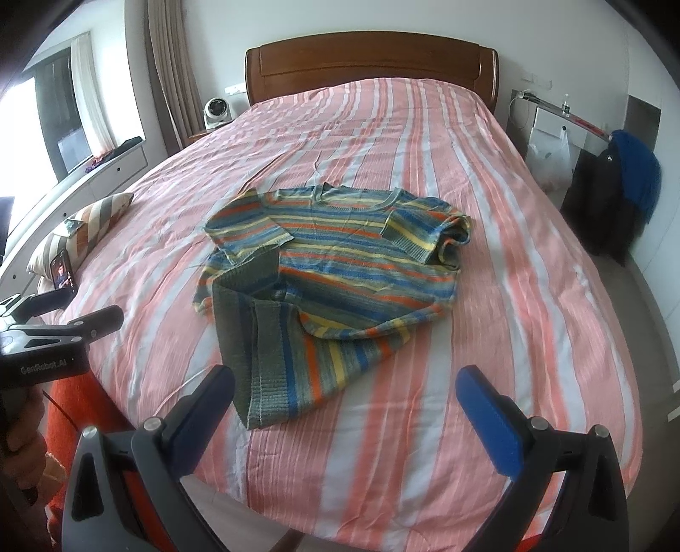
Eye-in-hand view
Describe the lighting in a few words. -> Daylight from an overexposed window at left
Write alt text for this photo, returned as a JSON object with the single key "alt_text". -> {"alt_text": "A multicolored striped knit sweater lies partly folded on a bed with a pink and white striped cover, with open gripper jaws in the foreground."}
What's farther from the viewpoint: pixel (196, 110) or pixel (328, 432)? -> pixel (196, 110)
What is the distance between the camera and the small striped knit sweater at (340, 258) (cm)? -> approx. 36.5 cm
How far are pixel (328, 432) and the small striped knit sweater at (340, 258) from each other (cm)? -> approx. 23.0 cm
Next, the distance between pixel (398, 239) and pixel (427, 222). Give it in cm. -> approx. 5.2 cm
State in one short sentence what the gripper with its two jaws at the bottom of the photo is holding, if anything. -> The gripper's jaws are open and holding nothing.
